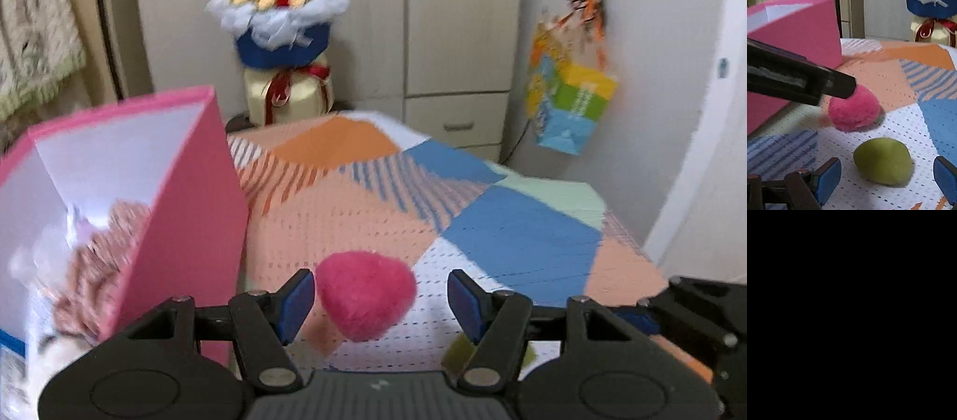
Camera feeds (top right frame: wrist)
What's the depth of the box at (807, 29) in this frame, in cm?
28.4 cm
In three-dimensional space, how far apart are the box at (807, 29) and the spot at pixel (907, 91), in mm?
153 mm
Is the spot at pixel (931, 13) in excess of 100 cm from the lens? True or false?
False
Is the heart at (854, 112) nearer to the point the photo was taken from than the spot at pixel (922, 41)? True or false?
True
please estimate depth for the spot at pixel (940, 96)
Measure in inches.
10.7 in
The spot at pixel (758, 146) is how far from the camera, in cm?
25.2 cm
